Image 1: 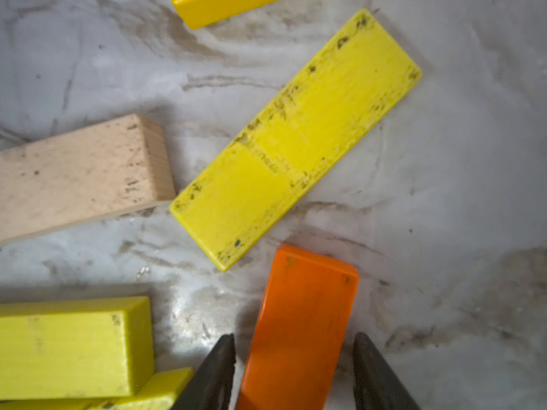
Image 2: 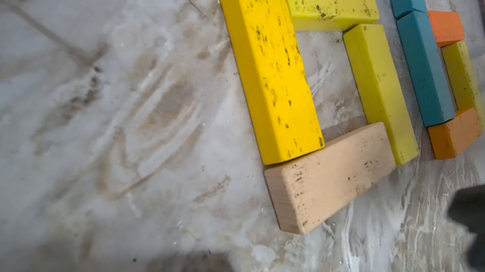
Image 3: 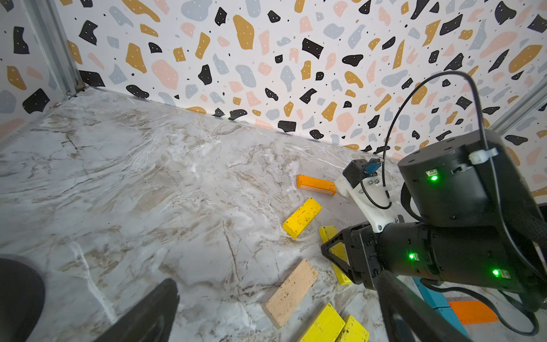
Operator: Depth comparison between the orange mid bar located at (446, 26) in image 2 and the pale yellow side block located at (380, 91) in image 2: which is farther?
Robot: I think the orange mid bar.
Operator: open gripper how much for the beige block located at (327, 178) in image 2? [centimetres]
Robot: Probably around 2.9 centimeters.
